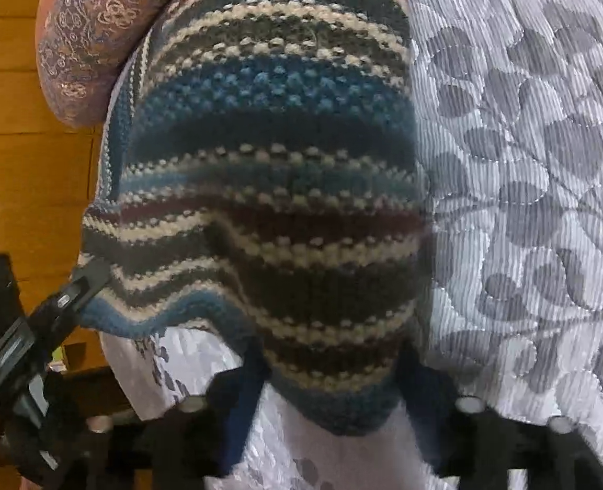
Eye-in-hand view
Depth reading at the bedspread at x=582, y=195?
Options: 0.076 metres | 0.033 metres | 0.022 metres | 0.050 metres
=> 0.076 metres
Distance of the garment at x=269, y=174 from the lens?
Options: 0.132 metres | 0.084 metres
=> 0.084 metres
Quick one: depth of point x=461, y=420?
Options: 0.068 metres | 0.041 metres
=> 0.068 metres
Who is nearer to the camera, point x=475, y=295 or point x=576, y=236?
Options: point x=576, y=236 | point x=475, y=295
=> point x=576, y=236
Pick the nearer of point x=354, y=478 and point x=458, y=260.
Options: point x=354, y=478 | point x=458, y=260
=> point x=458, y=260
